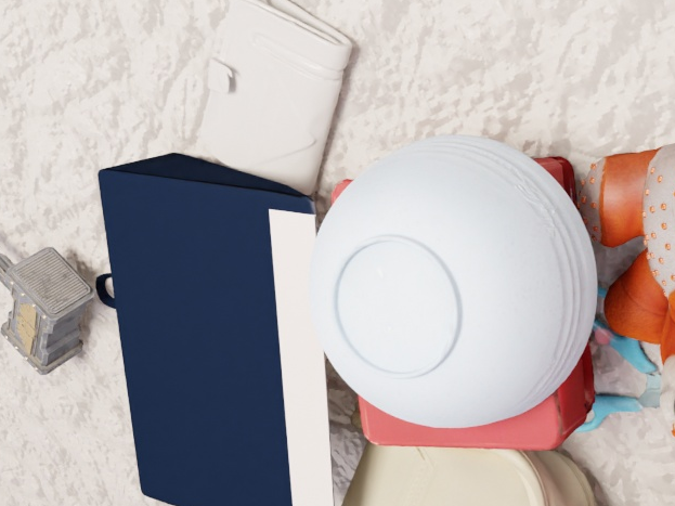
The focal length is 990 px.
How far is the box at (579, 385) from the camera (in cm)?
56.3
